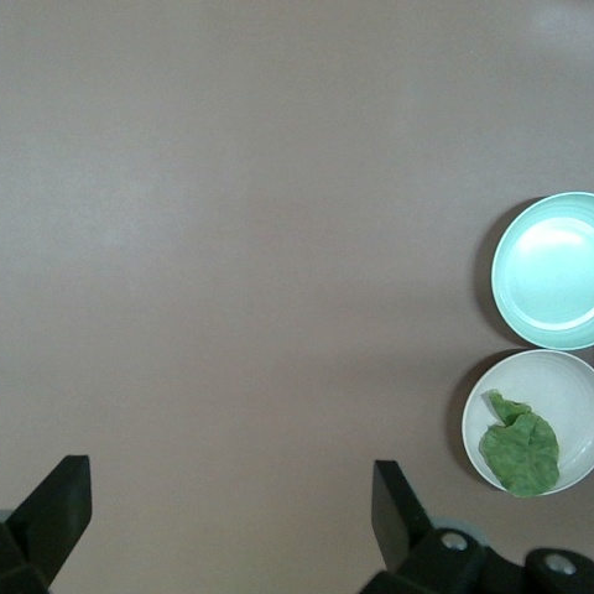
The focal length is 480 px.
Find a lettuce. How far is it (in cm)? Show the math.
Location: (521, 447)
Edges: (491, 391), (542, 492)
Apparent span = √((542 − 491)² + (492 − 391)²) = 113 px
True span ≈ 15.1 cm
Depth = focal length × true span / apparent span = 480 × 15.1 / 113 = 64.1 cm
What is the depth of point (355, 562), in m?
0.668
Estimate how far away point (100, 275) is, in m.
0.620
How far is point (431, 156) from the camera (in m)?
0.603
